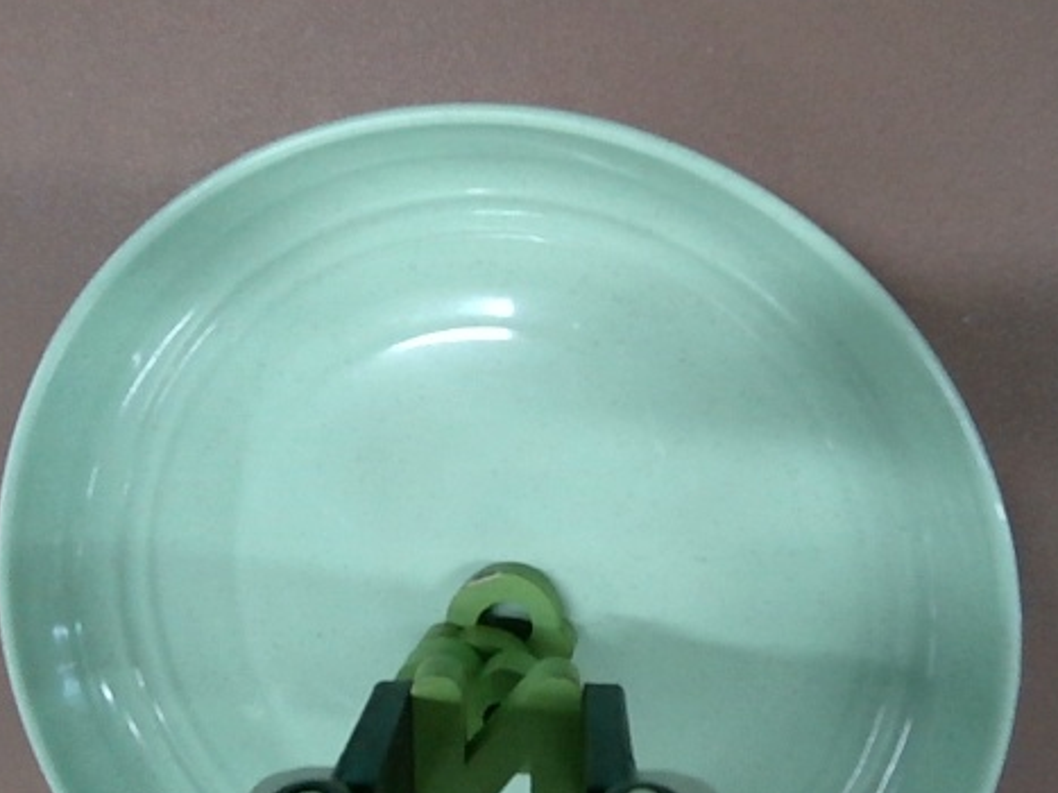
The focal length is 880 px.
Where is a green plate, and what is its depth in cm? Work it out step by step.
Pixel: (424, 345)
Endpoints: (13, 443), (1001, 513)
Apparent size = sqrt((1001 - 13)^2 + (513 - 443)^2) = 990 px
Physical size ≈ 18.6 cm
Distance from the camera = focal length * physical size / apparent size = 880 * 18.6 / 990 = 16.5 cm
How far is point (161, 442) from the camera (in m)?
0.189
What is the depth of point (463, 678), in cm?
15.3
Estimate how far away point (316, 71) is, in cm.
18.0
